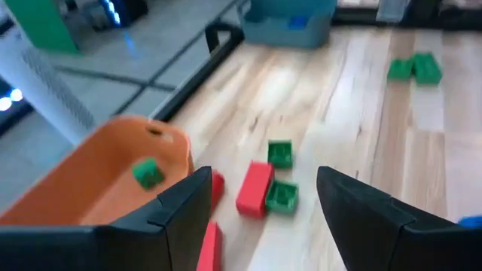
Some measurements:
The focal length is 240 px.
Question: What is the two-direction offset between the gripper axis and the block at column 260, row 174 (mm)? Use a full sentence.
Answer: To line the gripper up with the block at column 260, row 174 in its own frame, it should move 10 mm right and 86 mm down.

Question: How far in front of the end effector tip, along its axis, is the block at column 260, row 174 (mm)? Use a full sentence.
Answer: Along where the gripper points, the separation between its tips and the block at column 260, row 174 is 165 mm.

